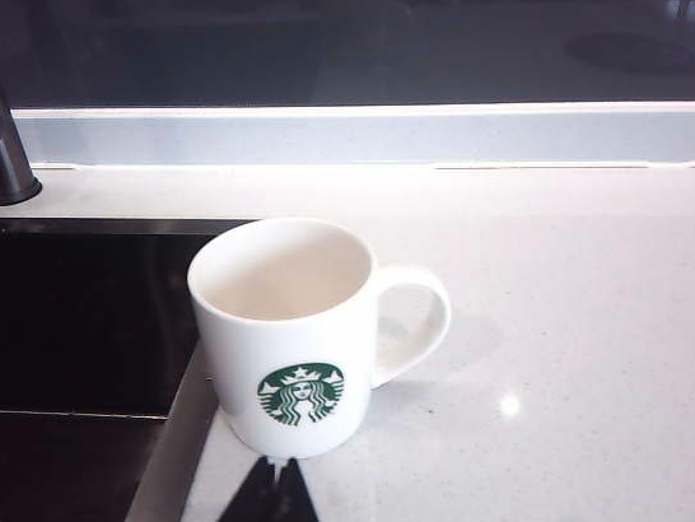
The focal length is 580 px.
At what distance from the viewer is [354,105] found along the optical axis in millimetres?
542

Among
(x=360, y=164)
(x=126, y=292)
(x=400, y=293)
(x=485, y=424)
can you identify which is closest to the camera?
(x=485, y=424)

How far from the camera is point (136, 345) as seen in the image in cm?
49.9

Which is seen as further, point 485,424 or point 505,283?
point 505,283

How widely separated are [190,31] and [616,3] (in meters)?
0.36

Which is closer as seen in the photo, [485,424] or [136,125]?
[485,424]

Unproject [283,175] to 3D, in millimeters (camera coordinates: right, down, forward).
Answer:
(-61, -81, 543)

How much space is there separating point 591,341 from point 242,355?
0.703 ft

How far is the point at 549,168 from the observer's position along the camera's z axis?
53.9cm

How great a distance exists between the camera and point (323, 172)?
21.50 inches

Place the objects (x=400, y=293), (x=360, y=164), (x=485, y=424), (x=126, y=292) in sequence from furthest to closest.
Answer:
(x=360, y=164), (x=126, y=292), (x=400, y=293), (x=485, y=424)

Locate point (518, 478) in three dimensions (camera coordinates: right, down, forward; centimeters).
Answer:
(7.9, 10.0, 27.0)

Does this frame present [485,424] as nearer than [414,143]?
Yes

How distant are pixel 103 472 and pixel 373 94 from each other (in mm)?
416

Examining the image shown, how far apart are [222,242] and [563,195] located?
1.088ft

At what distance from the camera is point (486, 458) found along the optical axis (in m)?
0.28

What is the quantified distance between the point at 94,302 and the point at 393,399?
0.951ft

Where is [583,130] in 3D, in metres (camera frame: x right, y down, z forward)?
(0.210, -0.116, 0.521)

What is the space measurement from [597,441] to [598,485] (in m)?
0.03

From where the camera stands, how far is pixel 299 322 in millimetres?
229

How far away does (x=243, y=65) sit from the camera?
525 millimetres

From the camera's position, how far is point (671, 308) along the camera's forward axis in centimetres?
36.8

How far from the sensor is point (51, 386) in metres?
0.53
